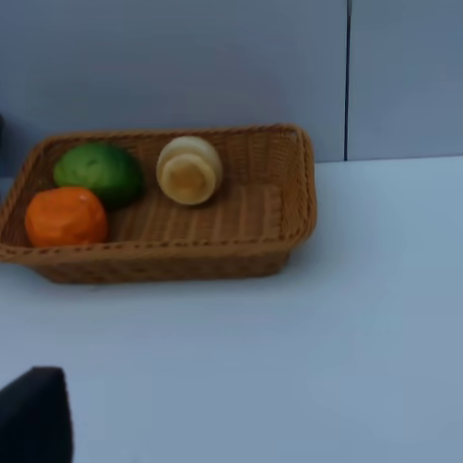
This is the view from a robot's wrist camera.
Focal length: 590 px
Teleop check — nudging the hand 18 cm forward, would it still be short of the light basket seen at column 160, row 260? yes
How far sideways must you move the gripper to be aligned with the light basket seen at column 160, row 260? left: 10.4 cm
